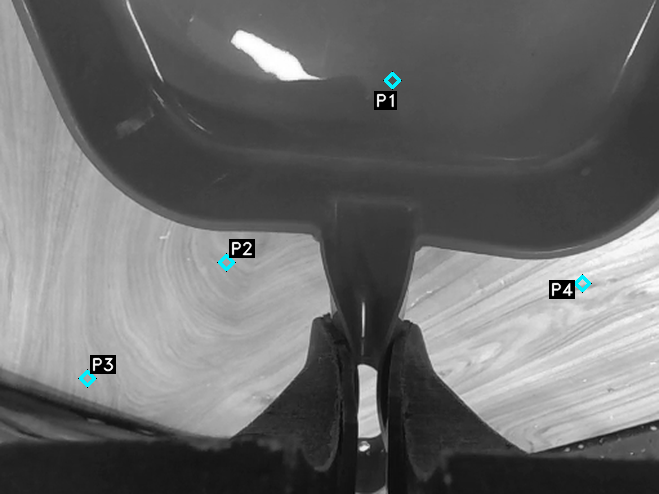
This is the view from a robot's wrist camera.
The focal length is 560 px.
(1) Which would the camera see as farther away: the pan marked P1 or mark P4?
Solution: Mark P4.
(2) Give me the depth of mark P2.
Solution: 19.7 centimetres.
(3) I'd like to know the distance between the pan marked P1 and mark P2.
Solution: 9.9 centimetres.
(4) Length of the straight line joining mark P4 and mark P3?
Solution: 27.0 centimetres.
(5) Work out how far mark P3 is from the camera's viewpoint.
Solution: 31.9 centimetres.
